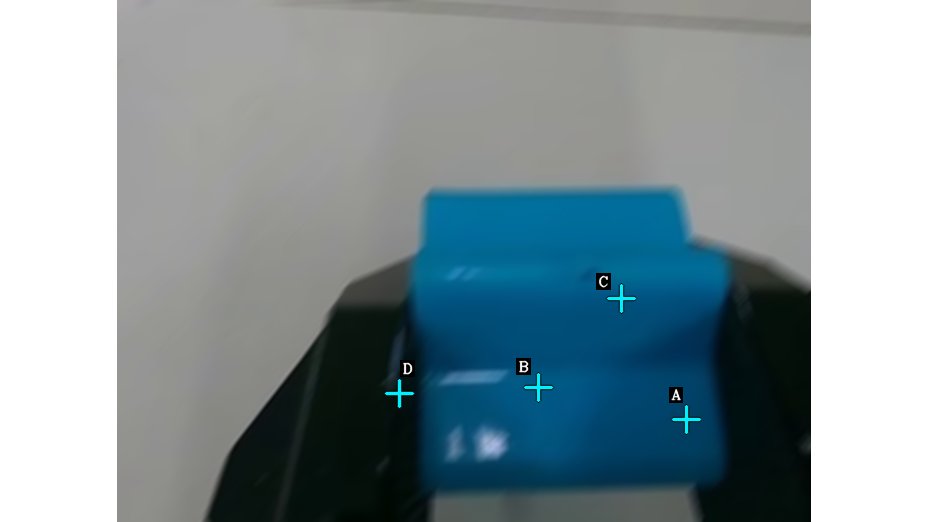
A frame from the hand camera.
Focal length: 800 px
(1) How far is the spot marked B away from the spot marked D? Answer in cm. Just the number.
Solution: 1.7
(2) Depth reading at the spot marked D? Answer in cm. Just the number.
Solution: 6.7
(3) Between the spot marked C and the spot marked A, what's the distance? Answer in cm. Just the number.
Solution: 1.3
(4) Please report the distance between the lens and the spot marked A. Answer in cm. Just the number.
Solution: 7.6
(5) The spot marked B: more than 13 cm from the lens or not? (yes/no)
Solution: no
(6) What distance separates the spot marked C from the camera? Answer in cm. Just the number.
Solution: 7.4
